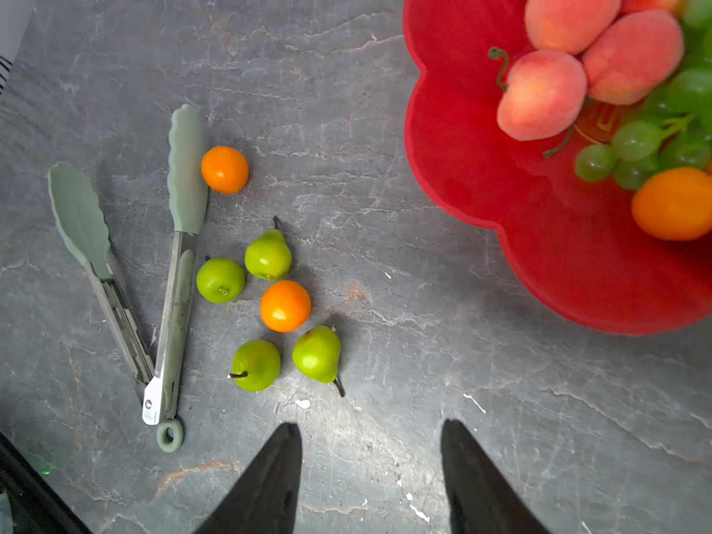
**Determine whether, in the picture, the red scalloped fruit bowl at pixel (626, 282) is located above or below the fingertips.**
above

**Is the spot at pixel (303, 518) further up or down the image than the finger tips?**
down

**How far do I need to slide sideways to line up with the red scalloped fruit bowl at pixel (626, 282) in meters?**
0.117 right

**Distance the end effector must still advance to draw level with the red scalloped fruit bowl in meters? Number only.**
0.059

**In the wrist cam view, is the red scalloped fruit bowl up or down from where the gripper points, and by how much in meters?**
0.020 up

